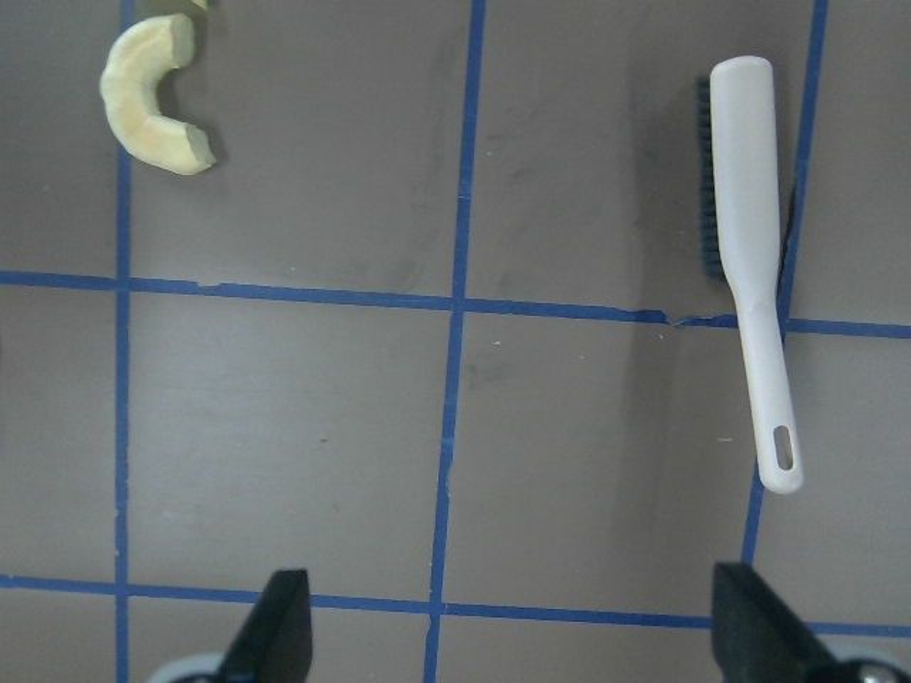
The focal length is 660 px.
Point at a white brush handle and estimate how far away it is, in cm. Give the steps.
Position in the image: (742, 88)
Edges: (737, 57), (770, 490)
Span in pixels = sqrt((770 - 737)**2 + (490 - 57)**2) = 434 px
Actual span ~ 27.5 cm
Distance from the camera = focal length * actual span / span in pixels = 660 * 27.5 / 434 = 41.8 cm
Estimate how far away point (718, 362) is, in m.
0.489
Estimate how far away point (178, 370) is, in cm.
48.8
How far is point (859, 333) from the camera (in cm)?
48.5
